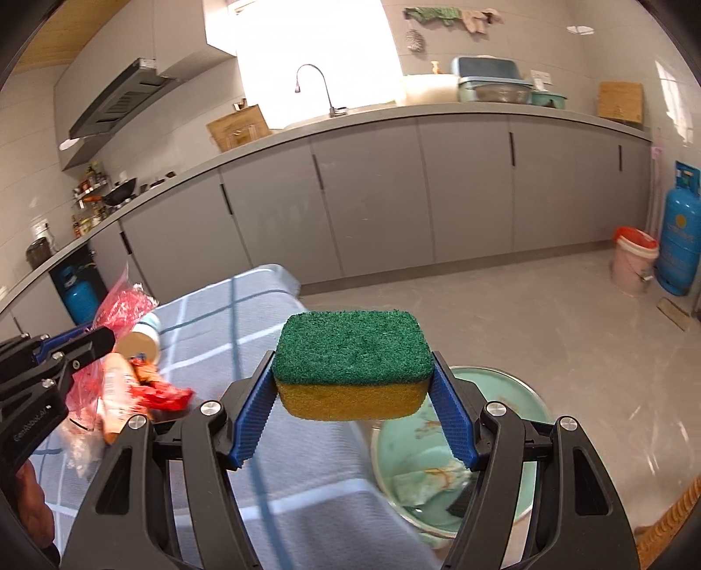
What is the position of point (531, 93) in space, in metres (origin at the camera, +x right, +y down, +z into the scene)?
(0.825, -0.890, 0.780)

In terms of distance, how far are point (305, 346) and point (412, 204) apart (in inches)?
41.17

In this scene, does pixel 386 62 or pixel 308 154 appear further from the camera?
pixel 386 62

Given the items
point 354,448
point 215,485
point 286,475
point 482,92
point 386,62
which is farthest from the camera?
point 386,62

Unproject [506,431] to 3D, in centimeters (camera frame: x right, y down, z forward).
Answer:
(4.5, 4.1, 6.0)

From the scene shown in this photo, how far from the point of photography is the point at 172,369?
27.9 cm

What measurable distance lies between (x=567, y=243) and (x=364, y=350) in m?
1.499

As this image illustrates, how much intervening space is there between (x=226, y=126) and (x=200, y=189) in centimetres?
52.8

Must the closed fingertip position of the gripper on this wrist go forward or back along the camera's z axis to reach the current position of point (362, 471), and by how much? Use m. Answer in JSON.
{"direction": "forward", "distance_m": 0.031}

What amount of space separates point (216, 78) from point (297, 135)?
3.352ft

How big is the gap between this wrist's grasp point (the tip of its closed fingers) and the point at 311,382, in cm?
3.6

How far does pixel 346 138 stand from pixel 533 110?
824 mm

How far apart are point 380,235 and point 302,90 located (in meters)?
0.833

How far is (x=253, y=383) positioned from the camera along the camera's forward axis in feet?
0.296

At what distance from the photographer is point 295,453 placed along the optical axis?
0.556 ft

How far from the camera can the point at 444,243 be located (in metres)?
1.133

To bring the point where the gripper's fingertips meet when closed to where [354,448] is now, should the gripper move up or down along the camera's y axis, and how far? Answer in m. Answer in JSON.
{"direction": "down", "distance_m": 0.086}

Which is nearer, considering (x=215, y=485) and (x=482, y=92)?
(x=215, y=485)

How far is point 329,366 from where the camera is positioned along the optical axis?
100 millimetres

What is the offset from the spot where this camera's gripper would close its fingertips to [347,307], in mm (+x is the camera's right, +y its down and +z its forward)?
(-19, 45, 1055)

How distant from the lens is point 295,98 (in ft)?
4.169

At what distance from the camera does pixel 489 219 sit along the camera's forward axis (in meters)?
1.056

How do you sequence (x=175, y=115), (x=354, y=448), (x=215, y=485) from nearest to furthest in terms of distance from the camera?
(x=215, y=485) < (x=354, y=448) < (x=175, y=115)

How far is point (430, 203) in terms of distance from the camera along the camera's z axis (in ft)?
3.426

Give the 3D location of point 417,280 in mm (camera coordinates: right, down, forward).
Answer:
(311, -38, 1244)

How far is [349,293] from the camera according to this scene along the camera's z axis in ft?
4.169

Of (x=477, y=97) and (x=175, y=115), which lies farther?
(x=175, y=115)
